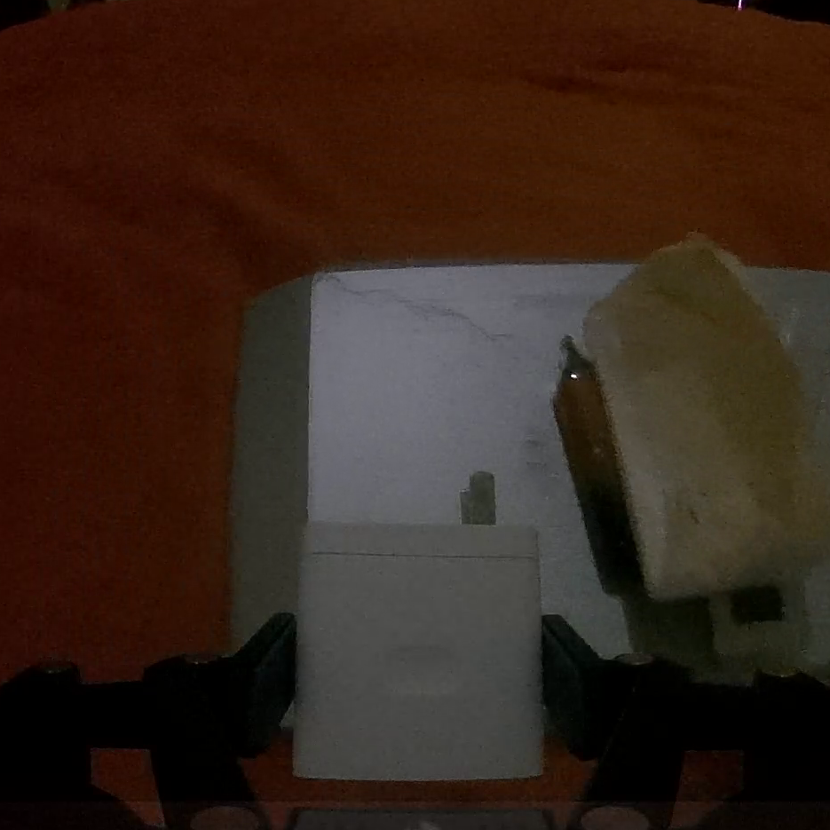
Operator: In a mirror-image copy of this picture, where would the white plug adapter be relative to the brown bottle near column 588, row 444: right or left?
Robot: right
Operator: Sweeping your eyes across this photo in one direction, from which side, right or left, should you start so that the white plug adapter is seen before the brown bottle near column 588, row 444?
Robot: left
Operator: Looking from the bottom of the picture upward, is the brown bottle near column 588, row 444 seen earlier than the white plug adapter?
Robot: no
